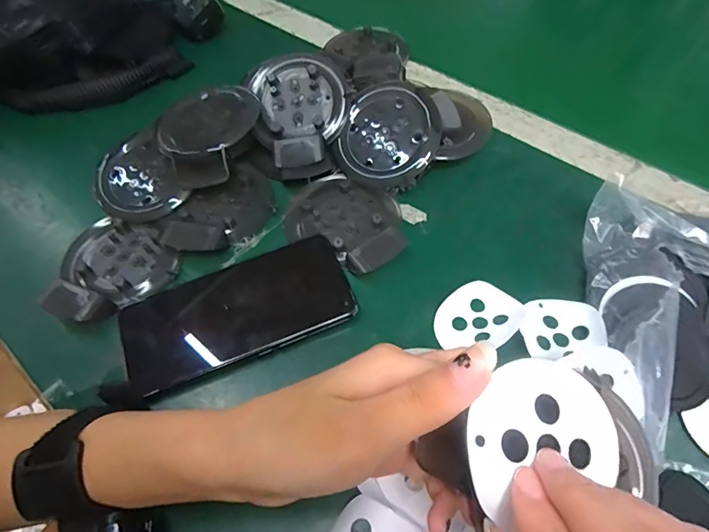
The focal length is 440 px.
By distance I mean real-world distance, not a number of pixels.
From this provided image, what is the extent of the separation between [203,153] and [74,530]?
0.827 feet

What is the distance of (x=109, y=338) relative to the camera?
12.78 inches

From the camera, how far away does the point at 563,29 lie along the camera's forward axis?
0.749m

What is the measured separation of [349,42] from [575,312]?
0.350 m

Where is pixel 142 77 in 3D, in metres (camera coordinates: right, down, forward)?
(-0.214, -0.191, 0.441)

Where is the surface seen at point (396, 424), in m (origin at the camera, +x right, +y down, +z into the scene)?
(0.014, 0.054, 0.150)

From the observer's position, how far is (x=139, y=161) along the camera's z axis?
370 millimetres

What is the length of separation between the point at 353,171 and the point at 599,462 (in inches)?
10.47

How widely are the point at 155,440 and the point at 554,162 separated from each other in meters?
0.351

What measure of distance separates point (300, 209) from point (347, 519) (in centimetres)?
22.1

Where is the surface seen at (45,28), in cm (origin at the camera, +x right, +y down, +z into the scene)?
(-28.0, -21.6, 39.6)

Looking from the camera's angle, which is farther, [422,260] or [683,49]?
[683,49]

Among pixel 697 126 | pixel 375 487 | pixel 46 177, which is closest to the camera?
pixel 375 487

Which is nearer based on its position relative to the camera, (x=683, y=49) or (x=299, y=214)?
(x=299, y=214)

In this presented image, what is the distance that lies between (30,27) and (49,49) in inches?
0.83

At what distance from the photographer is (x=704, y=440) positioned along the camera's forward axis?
0.824 ft

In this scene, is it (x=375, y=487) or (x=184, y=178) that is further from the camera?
(x=184, y=178)

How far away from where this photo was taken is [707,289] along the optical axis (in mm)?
288

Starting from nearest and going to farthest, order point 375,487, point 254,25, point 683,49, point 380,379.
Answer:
point 380,379
point 375,487
point 254,25
point 683,49

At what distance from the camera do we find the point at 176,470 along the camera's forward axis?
17.6 centimetres

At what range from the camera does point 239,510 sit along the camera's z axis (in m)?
0.249

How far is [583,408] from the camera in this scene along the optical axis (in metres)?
0.160

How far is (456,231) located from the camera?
0.336 m
